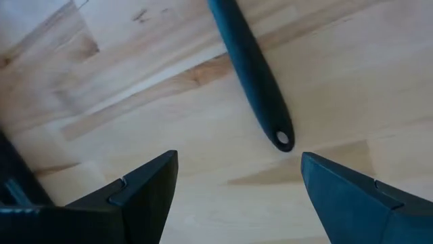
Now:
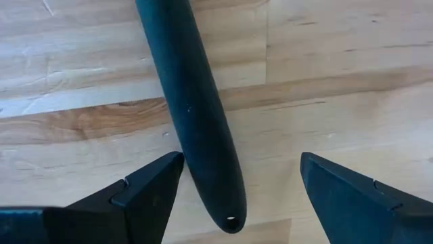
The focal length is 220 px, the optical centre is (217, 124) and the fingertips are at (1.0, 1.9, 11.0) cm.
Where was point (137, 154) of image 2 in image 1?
[227, 91]
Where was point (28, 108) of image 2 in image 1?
[171, 74]
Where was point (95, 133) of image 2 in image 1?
[204, 81]
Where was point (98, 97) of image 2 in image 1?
[204, 56]
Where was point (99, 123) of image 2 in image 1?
[205, 73]
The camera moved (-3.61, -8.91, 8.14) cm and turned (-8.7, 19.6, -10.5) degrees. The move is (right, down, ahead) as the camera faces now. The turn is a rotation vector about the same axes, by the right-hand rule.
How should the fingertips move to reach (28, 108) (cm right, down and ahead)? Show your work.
In image 1: (171, 74)
Lens distortion: small
Corrected for the turn = (171, 74) rotated by (8.7, -19.6, 10.5) degrees = (94, 10)
Disparity in y = 10 - 108 = -98 px
Pixels from centre = 10 - 124 = -114 px
Depth = (focal length * move down - pixels from centre * move ahead) / disparity = (220 * (-8.91) - (-114) * 8.14) / (-98) = (-1960.2 - (-927.96)) / (-98) = -1032.24 / (-98) = 10.5 cm
Right of the camera ≈ -9.2 cm
Down from the camera ≈ -0.7 cm
Offset = (right, down, depth) - fingertips = (-9.2, -0.7, 10.5) - (1.0, 1.9, 11.0) = (-10.2, -2.6, -0.5) cm
Is that point where the fingertips would close? no
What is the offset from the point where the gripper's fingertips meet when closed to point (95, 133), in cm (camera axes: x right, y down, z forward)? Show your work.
In image 1: (204, 81)
Lens distortion: small
Corrected for the turn = (204, 81) rotated by (8.7, -19.6, 10.5) degrees = (134, 30)
Disparity in y = 30 - 133 = -103 px
Pixels from centre = 30 - 124 = -94 px
Depth = (focal length * move down - pixels from centre * move ahead) / disparity = (220 * (-8.91) - (-94) * 8.14) / (-103) = (-1960.2 - (-765.16)) / (-103) = -1195.04 / (-103) = 11.6 cm
Right of the camera = (x - centre x) * depth / focal length = (95 - 217) * 11.6 / 220 = -6.4 cm
Down from the camera = (y - centre y) * depth / focal length = (133 - 124) * 11.6 / 220 = 0.5 cm
Offset = (right, down, depth) - fingertips = (-6.4, 0.5, 11.6) - (1.0, 1.9, 11.0) = (-7.4, -1.4, 0.6) cm
Is that point where the fingertips would close? no
